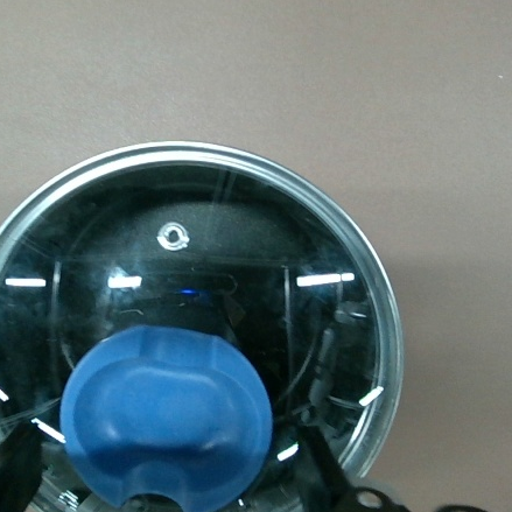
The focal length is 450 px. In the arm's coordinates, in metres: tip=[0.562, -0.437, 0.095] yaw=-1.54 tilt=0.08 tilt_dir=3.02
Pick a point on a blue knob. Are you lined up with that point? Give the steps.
Blue knob: at (167, 416)
Going straight down, the gripper lands at: (170, 434)
Gap right in the image ≈ 0.002 m
Gap up in the image ≈ 0.023 m
Image right, in the arm's axes = (cos(yaw), sin(yaw)) = (cos(-1.54), sin(-1.54)) = (0.031, -1.000)
Image up, in the arm's axes = (-sin(yaw), cos(yaw)) = (1.000, 0.031)
Move = gap right × image right + gap up × image up = 0.002 × (0.031, -1.000) + 0.023 × (1.000, 0.031) = (0.023, -0.001) m
New position = tip + move = (0.562, -0.437) + (0.023, -0.001) = (0.585, -0.438) m
Length of the move = √(0.023² + (-0.001)²) = 0.023 m
Lined up (within 0.02 m)? 0.023 ≥ 0.02, so no
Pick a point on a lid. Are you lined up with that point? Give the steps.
Lid: at (186, 236)
Going straight down, the gripper lands at: (170, 434)
Gap right in the image ≈ 0.006 m
Gap up in the image ≈ 0.070 m
Image right, in the arm's axes = (cos(yaw), sin(yaw)) = (cos(-1.54), sin(-1.54)) = (0.031, -1.000)
Image up, in the arm's axes = (-sin(yaw), cos(yaw)) = (1.000, 0.031)
Move = gap right × image right + gap up × image up = 0.006 × (0.031, -1.000) + 0.070 × (1.000, 0.031) = (0.070, -0.004) m
New position = tip + move = (0.562, -0.437) + (0.070, -0.004) = (0.632, -0.441) m
Length of the move = √(0.070² + (-0.004)²) = 0.070 m
Lined up (within 0.02 m)? 0.070 ≥ 0.02, so no
